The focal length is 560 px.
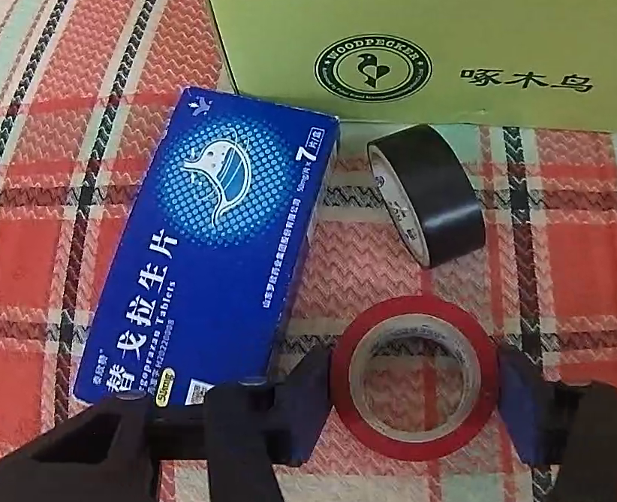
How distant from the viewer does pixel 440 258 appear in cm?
16.1

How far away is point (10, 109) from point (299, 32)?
141 mm

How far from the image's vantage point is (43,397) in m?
0.172

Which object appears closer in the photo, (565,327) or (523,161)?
(565,327)

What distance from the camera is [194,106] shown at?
181 mm

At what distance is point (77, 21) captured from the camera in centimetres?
22.7

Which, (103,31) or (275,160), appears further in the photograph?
(103,31)

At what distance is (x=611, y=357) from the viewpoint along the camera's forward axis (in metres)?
0.162

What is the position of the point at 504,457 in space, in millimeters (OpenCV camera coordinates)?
(57, 64, 154)

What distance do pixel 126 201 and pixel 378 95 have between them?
95 mm

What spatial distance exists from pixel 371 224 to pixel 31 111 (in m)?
0.150

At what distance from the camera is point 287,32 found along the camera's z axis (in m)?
0.151

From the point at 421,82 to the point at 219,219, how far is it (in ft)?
0.251

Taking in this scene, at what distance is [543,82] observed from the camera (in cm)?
16.3

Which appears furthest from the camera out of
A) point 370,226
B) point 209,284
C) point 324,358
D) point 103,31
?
point 103,31

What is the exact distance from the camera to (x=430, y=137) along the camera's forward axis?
0.162m

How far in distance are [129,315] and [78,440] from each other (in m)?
0.075

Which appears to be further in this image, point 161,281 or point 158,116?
point 158,116

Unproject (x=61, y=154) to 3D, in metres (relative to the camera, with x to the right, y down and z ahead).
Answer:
(-0.098, -0.036, 0.201)

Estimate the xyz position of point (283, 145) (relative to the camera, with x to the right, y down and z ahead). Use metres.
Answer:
(-0.008, -0.033, 0.174)

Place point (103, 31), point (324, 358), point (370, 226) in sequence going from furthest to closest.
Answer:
1. point (103, 31)
2. point (370, 226)
3. point (324, 358)

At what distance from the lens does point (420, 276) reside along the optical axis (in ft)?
0.578

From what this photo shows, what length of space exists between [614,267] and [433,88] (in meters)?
0.088
